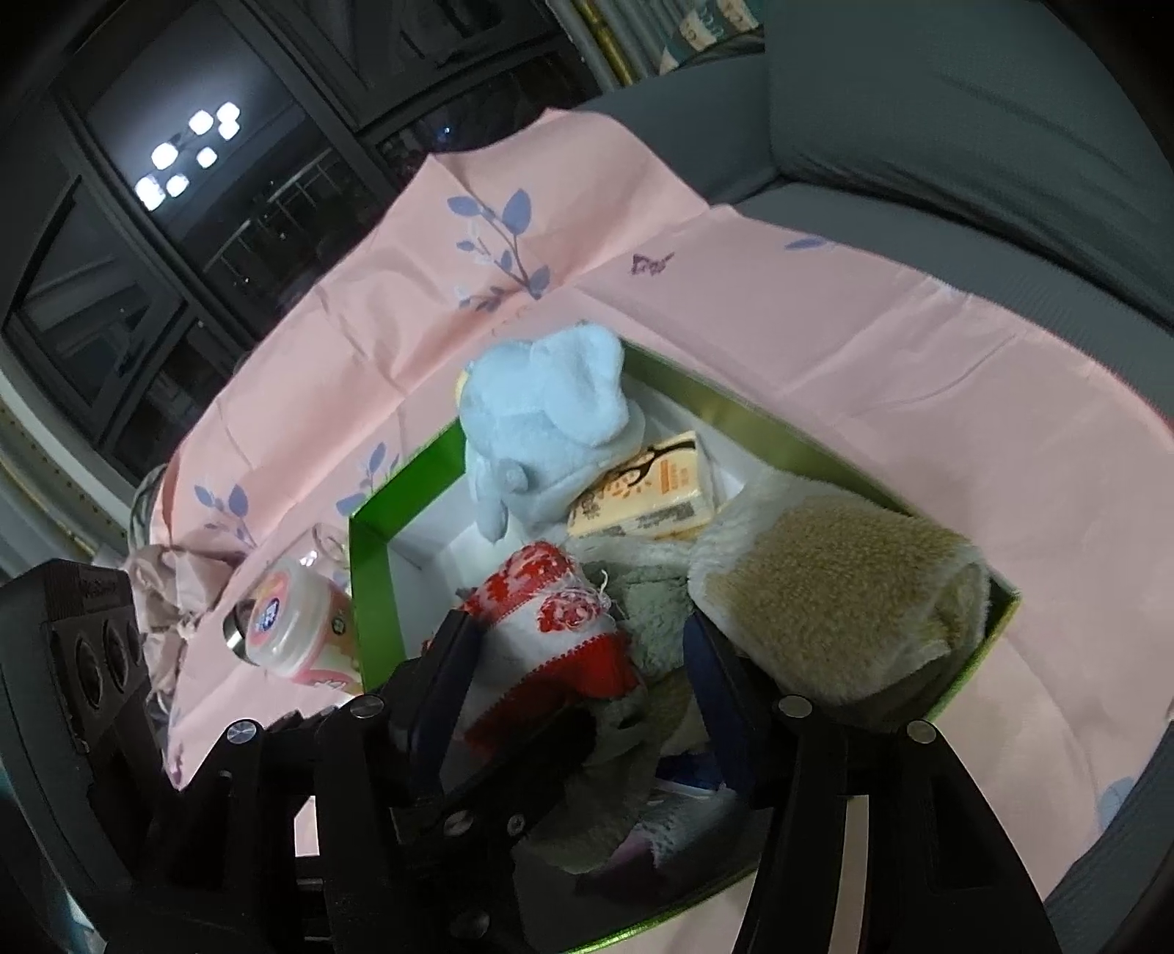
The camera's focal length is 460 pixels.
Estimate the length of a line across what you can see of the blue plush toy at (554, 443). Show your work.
Real span: about 8.8 cm
Opposite edges: (530, 342), (570, 509)
Span in the image = sqrt((570 - 530)^2 + (509 - 342)^2) = 172 px
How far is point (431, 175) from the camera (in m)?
0.457
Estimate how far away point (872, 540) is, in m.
0.096
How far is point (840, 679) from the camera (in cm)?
8.5
